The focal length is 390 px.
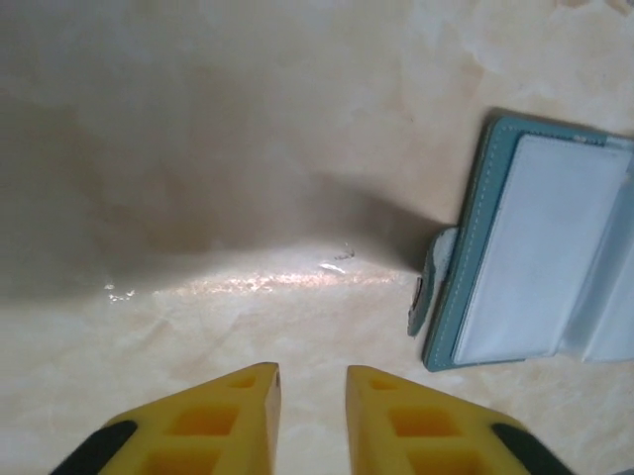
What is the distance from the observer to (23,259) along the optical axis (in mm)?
103

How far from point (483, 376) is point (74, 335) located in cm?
17.2

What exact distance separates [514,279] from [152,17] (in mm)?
155

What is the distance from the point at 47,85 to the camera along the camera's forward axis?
0.09 m

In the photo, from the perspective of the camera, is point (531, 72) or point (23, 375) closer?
point (23, 375)

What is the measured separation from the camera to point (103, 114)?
0.320 feet

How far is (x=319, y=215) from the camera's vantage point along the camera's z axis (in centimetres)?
12.7

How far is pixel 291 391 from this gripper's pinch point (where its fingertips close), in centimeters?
6.0

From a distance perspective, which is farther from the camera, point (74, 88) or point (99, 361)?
point (99, 361)

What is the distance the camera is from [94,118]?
0.318 feet

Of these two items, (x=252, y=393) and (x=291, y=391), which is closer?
(x=252, y=393)

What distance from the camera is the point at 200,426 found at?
6.6 cm

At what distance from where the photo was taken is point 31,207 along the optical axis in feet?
0.33

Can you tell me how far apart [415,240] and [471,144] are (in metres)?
0.04

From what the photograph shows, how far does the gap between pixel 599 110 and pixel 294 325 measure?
5.72 inches

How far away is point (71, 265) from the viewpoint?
4.21 inches

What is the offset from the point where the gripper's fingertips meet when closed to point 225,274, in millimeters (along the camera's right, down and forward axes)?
(-28, -24, 29)

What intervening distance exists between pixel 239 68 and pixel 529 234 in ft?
0.40

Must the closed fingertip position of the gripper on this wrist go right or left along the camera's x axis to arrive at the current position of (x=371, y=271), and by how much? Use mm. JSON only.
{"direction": "right", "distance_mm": 21}

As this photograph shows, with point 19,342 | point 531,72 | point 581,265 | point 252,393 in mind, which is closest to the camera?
point 252,393

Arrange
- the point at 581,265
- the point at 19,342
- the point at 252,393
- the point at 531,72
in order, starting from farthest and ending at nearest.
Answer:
the point at 581,265 → the point at 531,72 → the point at 19,342 → the point at 252,393

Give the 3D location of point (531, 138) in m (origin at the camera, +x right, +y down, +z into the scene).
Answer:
(0.079, -0.037, 0.138)

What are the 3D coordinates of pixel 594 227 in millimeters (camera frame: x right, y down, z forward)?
(118, -6, 160)

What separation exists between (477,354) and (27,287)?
0.17 metres

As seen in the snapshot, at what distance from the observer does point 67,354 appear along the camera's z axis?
0.377ft

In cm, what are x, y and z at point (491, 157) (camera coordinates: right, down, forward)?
(6.4, -2.9, 13.7)

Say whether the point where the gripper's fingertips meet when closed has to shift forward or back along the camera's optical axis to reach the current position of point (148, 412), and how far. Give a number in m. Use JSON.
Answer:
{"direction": "back", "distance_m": 0.024}
